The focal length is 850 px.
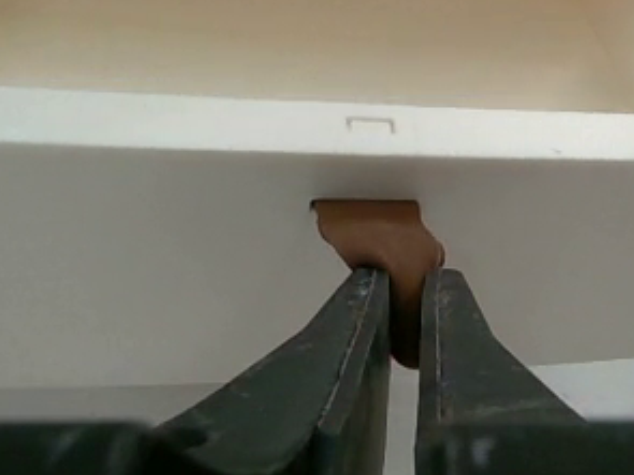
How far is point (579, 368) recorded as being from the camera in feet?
1.321

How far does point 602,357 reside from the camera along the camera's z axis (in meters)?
0.221

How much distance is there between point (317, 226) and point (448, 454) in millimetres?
128

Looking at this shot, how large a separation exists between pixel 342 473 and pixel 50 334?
11.0cm

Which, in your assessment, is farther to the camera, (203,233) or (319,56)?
(319,56)

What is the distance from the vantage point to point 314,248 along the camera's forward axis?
17.0 centimetres

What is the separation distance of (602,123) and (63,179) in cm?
10.3

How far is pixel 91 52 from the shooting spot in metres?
0.256

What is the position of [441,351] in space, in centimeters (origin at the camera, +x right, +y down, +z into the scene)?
(1.5, 1.4, 10.1)

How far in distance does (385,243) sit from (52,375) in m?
0.088

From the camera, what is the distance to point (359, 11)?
28.4cm

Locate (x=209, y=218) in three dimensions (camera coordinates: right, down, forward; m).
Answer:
(-0.019, -0.004, 0.161)

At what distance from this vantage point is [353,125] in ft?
0.511

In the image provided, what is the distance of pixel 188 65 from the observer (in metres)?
0.258

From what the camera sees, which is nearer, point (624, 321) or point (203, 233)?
point (203, 233)

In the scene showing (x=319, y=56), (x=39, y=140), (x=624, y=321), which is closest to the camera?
(x=39, y=140)

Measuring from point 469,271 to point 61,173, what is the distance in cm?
8.5

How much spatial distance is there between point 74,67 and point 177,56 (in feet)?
0.096

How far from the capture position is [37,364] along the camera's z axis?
0.637 feet

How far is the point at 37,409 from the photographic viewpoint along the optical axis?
35.9 cm

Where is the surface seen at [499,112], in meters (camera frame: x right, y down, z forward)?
(0.036, -0.025, 0.163)

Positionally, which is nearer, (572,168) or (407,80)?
(572,168)

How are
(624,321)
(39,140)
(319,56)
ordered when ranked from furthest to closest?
(319,56) > (624,321) > (39,140)
